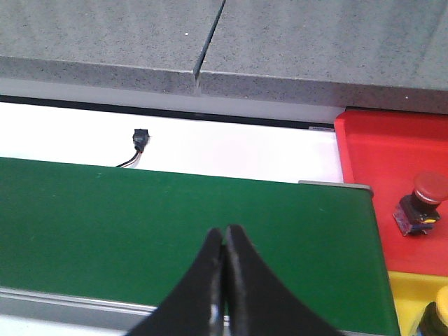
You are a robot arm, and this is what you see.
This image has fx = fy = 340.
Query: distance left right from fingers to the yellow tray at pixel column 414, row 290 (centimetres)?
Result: right by 19.1 cm
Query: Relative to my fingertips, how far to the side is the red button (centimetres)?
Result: right by 21.6 cm
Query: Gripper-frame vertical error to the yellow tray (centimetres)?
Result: down by 17.7 cm
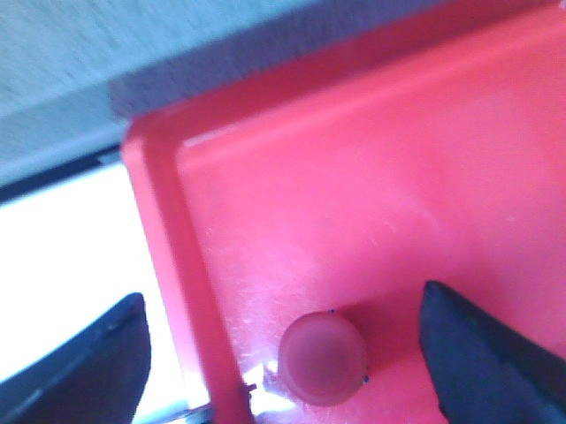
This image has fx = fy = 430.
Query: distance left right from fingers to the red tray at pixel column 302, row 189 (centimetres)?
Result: right by 1.0 cm
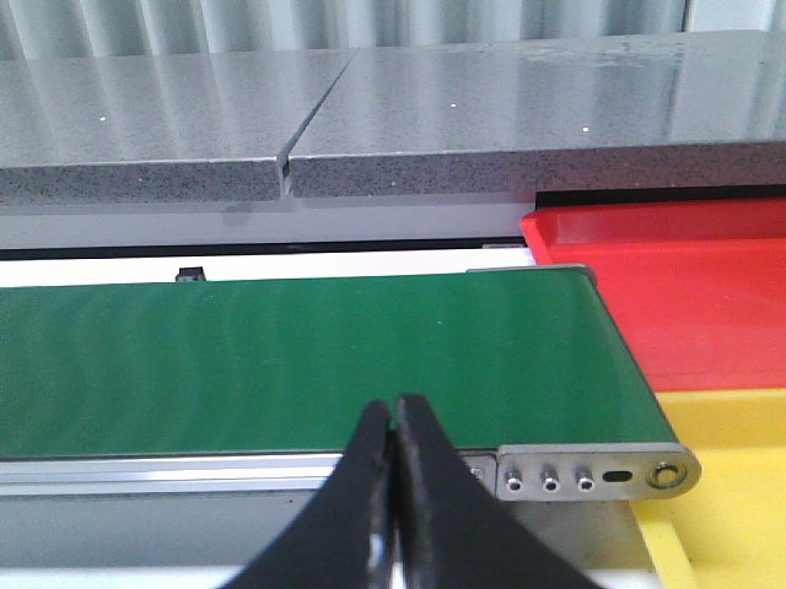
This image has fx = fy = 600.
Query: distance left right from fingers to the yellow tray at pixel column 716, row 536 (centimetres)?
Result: right by 15.0 cm
